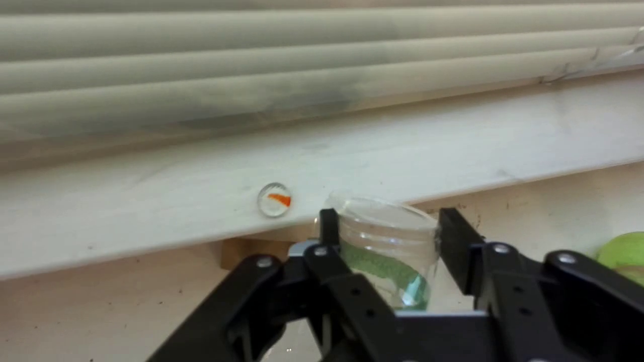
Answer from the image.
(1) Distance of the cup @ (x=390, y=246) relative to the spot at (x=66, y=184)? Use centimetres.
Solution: 14.5 cm
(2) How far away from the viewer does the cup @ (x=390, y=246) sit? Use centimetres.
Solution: 15.8 cm
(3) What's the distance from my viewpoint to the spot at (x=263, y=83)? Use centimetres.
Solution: 15.6 cm
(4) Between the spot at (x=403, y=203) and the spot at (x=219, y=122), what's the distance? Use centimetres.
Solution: 10.8 cm
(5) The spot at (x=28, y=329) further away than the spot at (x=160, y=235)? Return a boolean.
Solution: true
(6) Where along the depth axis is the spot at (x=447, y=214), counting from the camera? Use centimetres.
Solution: 15.8 cm
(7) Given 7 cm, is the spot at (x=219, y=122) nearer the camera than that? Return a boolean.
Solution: false
